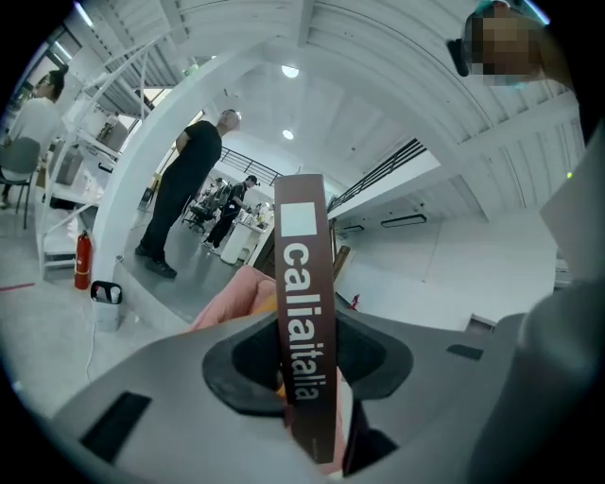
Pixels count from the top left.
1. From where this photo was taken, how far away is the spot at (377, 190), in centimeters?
It's about 257.2 cm away.
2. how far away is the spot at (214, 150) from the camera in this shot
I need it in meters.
Maybe 1.051 m.
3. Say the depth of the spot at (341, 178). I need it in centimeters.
Roughly 712.5 cm.
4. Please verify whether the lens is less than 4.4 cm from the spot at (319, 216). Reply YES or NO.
NO.
